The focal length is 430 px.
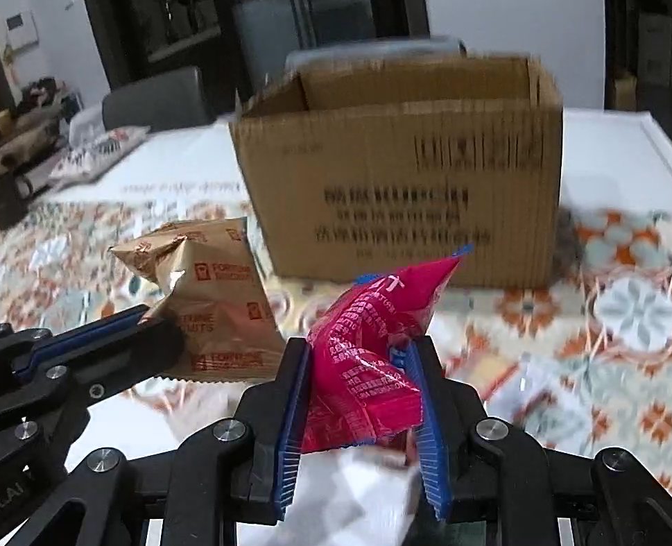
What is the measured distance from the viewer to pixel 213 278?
0.458ft

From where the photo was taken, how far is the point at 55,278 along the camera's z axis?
48.3 cm

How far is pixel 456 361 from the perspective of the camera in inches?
11.06

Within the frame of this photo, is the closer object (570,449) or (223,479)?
(223,479)

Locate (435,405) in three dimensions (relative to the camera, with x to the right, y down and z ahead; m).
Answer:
(0.021, 0.029, 0.087)

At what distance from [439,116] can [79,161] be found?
30.57 inches

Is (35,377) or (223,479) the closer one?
(223,479)

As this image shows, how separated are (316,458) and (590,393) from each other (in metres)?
0.178

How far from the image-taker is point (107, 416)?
0.980ft

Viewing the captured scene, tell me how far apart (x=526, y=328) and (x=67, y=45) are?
2436 millimetres

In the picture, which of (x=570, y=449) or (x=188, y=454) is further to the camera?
(x=570, y=449)

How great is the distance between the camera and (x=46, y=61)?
1819 millimetres

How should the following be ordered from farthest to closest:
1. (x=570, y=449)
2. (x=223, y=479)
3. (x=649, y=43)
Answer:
(x=649, y=43), (x=570, y=449), (x=223, y=479)

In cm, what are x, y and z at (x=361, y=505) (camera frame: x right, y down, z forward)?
(1.3, 13.3, 21.9)

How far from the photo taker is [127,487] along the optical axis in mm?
65

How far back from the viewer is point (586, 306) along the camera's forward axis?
0.286 metres

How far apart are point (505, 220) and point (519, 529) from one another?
0.249 m

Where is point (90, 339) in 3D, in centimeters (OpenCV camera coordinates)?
(-8.0, 2.3, 12.2)

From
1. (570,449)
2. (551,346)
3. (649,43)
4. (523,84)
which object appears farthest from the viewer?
(649,43)

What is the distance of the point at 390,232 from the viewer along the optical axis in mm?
311

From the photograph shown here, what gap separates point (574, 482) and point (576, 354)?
0.230 meters

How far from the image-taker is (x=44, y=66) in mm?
1840

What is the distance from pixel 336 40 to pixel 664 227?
144.4 centimetres
